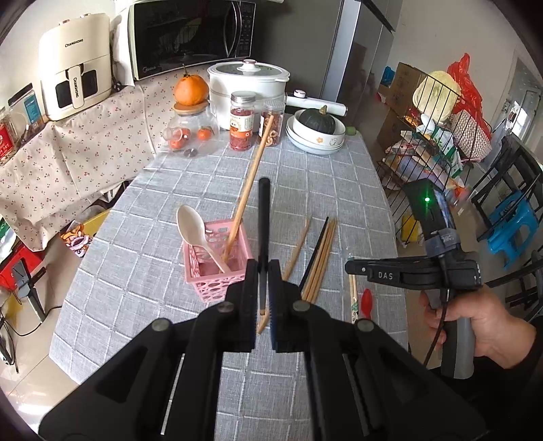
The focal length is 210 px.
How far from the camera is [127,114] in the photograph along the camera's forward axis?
1.545ft

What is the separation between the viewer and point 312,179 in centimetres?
47.3

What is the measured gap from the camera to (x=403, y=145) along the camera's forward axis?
1.774 feet

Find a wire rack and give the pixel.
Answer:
[428,149]

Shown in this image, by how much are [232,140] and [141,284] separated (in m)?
0.38

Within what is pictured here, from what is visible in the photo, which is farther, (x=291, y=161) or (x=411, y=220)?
(x=411, y=220)

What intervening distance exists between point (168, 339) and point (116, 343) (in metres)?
0.28

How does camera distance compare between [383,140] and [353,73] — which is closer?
[353,73]

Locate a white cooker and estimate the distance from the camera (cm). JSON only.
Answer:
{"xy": [248, 81], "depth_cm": 43.2}

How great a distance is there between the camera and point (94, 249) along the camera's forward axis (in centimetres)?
29.2

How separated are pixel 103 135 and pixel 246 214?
50.2cm

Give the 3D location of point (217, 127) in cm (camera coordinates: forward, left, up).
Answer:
(51.7, 12.1, 23.2)

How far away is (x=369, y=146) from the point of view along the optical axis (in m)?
1.18

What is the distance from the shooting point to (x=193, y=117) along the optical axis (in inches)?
16.47

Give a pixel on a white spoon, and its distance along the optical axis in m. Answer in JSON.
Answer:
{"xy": [192, 226], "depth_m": 0.232}

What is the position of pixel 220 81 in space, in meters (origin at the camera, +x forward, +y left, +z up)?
(0.446, 0.105, 0.334)

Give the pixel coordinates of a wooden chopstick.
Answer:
(249, 183)

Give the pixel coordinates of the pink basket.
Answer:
(214, 269)

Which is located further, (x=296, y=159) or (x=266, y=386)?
(x=296, y=159)

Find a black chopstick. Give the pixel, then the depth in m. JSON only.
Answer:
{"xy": [263, 217], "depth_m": 0.129}

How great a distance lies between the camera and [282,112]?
474mm

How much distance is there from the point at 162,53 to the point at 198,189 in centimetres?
42.6

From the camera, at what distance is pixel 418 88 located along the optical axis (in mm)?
420
